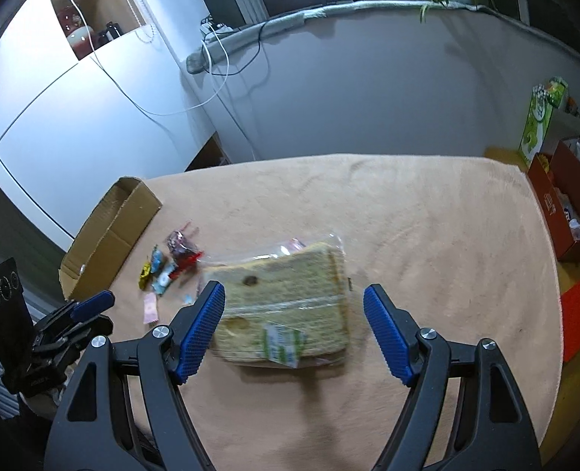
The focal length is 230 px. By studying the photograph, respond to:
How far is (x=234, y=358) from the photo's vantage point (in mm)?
163

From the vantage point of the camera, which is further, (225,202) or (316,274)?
(225,202)

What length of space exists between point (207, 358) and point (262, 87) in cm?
70.7

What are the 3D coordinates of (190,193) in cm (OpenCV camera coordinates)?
(-16.9, -7.0, 36.3)

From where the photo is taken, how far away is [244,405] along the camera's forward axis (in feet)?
0.525

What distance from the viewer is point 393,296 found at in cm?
17.9

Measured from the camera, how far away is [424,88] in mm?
448

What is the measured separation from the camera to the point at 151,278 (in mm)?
283

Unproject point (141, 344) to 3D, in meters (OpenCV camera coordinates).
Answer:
(-0.053, 0.040, 0.064)

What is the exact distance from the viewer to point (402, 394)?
0.130 m

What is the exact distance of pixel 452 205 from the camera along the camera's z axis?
7.90 inches

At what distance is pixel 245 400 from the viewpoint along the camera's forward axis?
16.3 centimetres

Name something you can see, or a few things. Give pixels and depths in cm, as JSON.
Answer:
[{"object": "wrapped sponge cake", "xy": [287, 311], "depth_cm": 15.4}]

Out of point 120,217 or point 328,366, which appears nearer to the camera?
point 328,366

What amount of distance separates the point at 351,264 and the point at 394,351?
0.136 m

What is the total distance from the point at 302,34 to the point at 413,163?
0.480m

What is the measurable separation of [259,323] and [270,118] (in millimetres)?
707

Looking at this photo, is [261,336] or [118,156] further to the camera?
[118,156]
